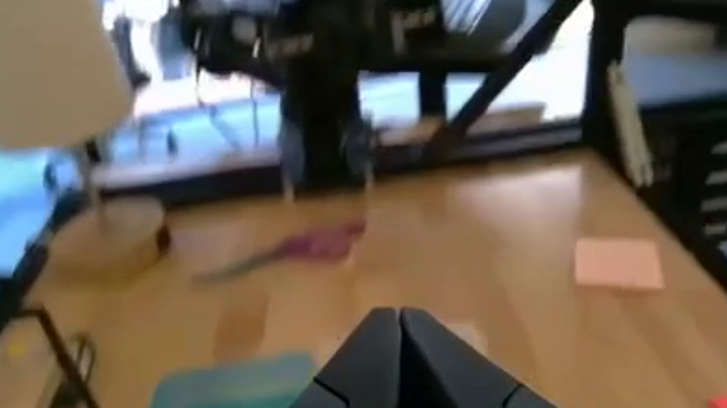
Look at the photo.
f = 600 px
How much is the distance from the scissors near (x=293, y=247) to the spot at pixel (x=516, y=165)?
About 31 cm
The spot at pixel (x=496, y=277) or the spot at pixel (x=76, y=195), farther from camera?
The spot at pixel (x=76, y=195)
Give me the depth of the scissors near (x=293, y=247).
About 69 cm
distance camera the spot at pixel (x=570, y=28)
About 79 cm
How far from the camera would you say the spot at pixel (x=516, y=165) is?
About 79 cm
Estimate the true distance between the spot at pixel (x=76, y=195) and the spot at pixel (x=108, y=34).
About 32 cm
